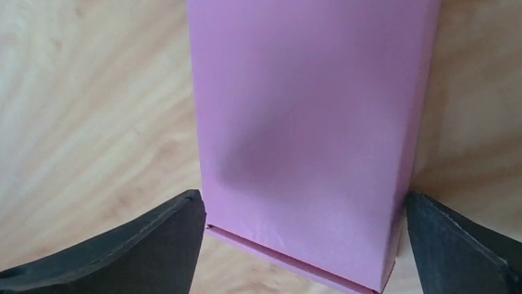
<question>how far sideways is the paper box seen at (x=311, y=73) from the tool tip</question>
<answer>0.6cm right, more or less.</answer>
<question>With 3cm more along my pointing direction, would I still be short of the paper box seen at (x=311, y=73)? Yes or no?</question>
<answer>no</answer>
